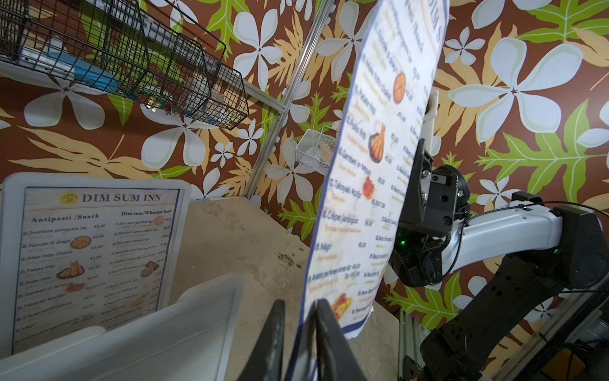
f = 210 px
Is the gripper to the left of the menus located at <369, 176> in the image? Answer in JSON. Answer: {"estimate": true}
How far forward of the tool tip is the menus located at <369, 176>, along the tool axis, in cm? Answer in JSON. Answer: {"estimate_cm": 3.0}
